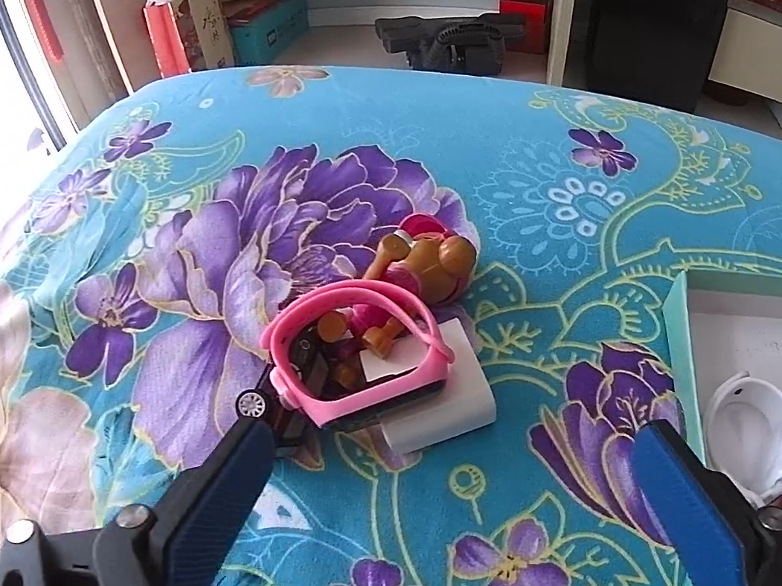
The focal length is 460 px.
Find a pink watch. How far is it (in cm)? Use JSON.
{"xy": [422, 381], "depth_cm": 14.6}
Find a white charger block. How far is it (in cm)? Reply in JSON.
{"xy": [463, 407], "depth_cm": 16.0}
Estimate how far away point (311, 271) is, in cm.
22.7
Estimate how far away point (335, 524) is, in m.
0.15
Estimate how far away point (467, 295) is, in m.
0.22
